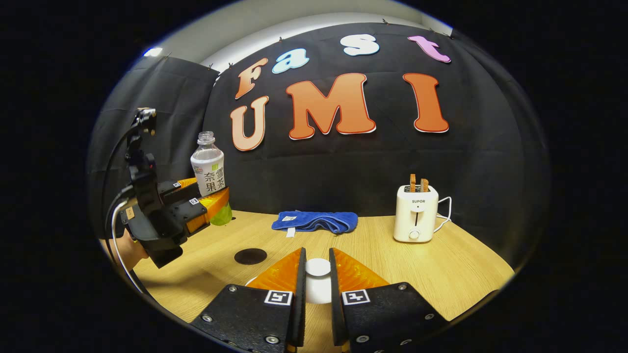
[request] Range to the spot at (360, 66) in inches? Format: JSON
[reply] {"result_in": 19}
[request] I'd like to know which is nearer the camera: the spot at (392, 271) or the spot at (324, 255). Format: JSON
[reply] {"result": "spot at (392, 271)"}
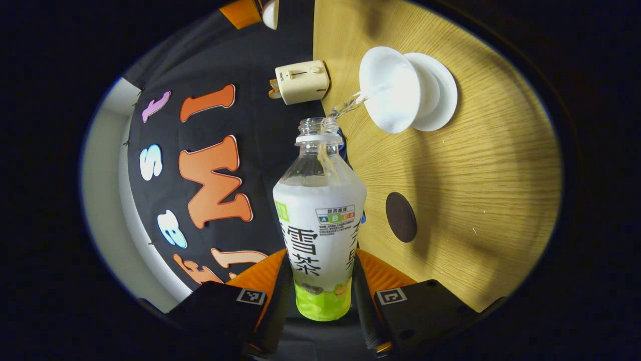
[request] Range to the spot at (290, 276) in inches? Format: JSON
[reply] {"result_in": 4}
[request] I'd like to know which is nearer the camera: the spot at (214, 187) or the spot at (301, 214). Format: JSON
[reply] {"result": "spot at (301, 214)"}
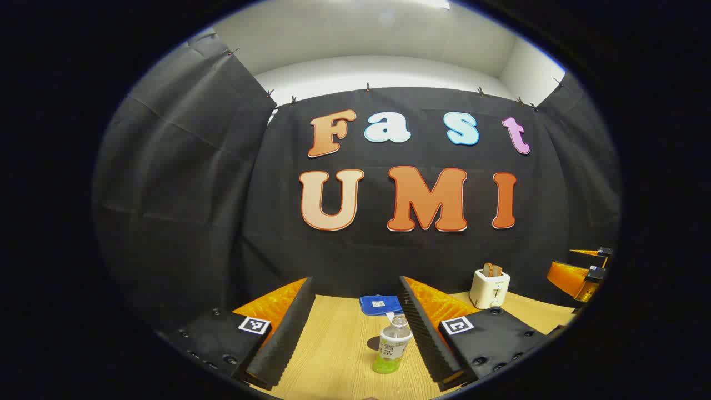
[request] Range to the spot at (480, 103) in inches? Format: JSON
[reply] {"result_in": 29}
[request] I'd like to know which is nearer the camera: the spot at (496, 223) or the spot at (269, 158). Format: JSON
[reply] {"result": "spot at (496, 223)"}
